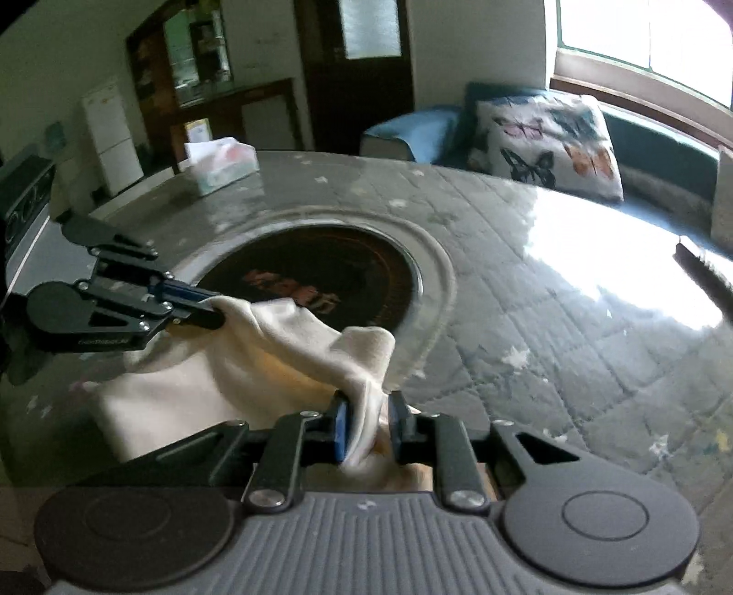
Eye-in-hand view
The cloth at (257,366) is at a depth of 19.1 cm.
Between the tissue box at (222,167) and the surface at (313,270), the more distant from the lens is the tissue box at (222,167).
The inset at (330,266) has a depth from the camera of 33.6 cm.
When the surface at (288,102) and the surface at (491,142) are compared by distance to the camera, the closer is the surface at (491,142).
